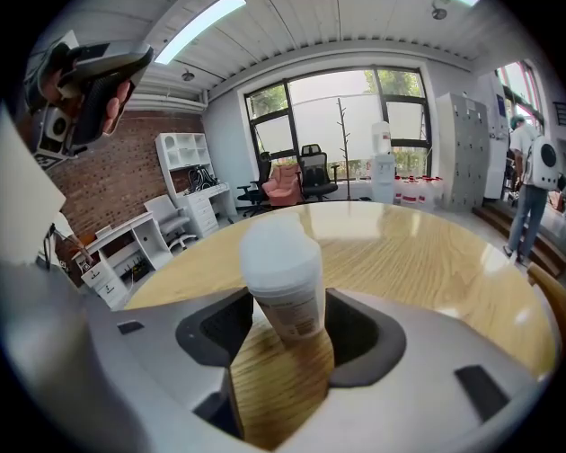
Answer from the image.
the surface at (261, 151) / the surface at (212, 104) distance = 167 cm
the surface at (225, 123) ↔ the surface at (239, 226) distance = 323 cm
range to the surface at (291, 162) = 263 cm
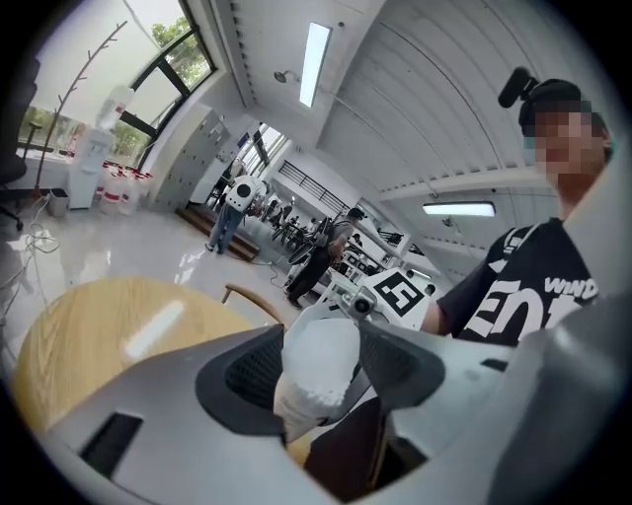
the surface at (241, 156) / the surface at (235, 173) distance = 67 cm
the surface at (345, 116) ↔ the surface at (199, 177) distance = 281 cm
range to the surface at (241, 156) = 392 cm
